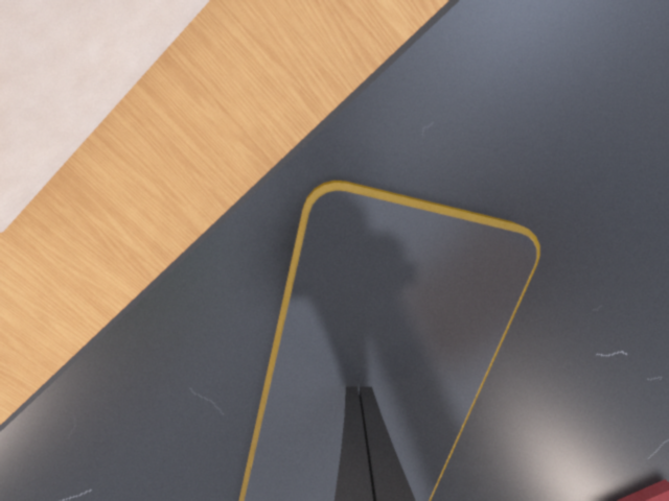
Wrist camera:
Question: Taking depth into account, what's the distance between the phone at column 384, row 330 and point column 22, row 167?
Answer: Approx. 759 mm.

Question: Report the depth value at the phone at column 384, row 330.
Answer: Approx. 115 mm.

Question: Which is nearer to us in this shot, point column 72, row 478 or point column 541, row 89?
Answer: Point column 541, row 89.

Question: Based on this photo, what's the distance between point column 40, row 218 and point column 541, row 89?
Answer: Approx. 932 mm.

